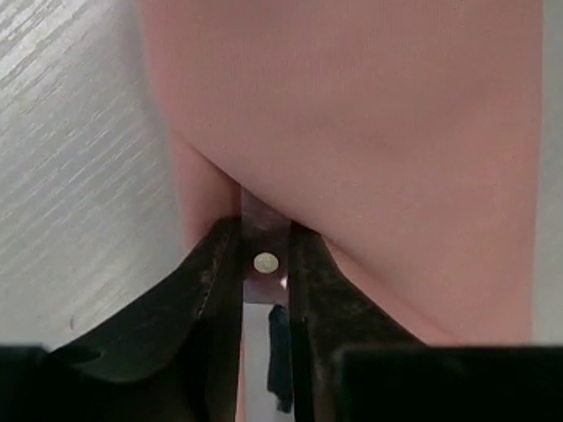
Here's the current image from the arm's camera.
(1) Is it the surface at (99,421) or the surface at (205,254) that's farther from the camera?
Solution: The surface at (205,254)
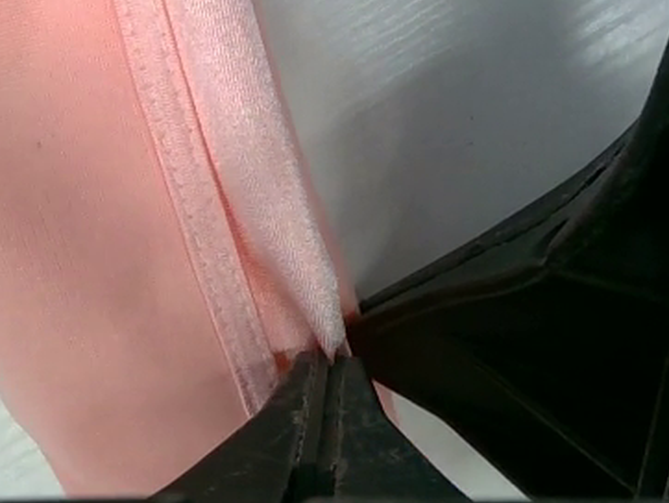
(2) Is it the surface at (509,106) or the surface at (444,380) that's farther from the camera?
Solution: The surface at (509,106)
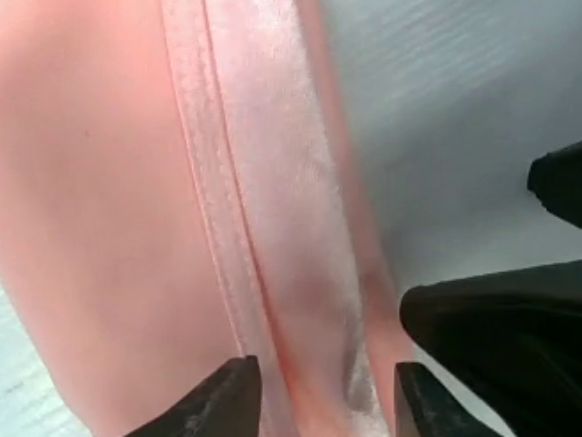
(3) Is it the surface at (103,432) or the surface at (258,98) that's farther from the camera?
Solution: The surface at (103,432)
